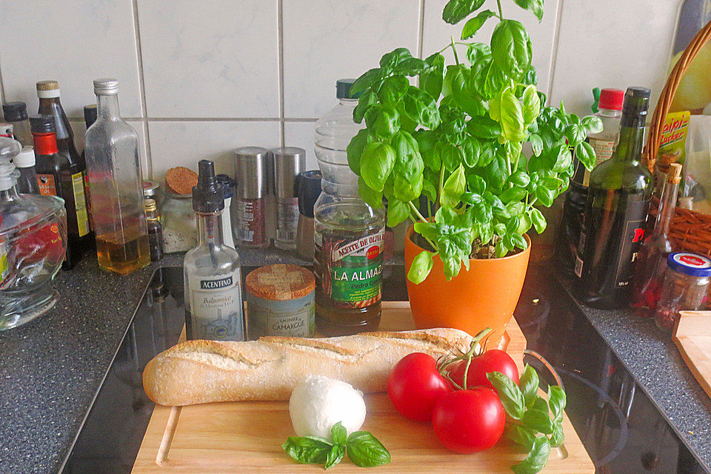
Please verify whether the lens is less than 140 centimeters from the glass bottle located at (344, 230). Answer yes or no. Yes
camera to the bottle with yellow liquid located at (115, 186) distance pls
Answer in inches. 46.9
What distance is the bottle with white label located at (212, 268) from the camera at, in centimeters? 100.1
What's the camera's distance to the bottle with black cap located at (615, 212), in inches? 43.7
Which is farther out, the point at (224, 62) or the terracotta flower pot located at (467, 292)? point at (224, 62)
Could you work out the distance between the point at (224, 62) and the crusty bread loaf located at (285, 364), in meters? 0.481
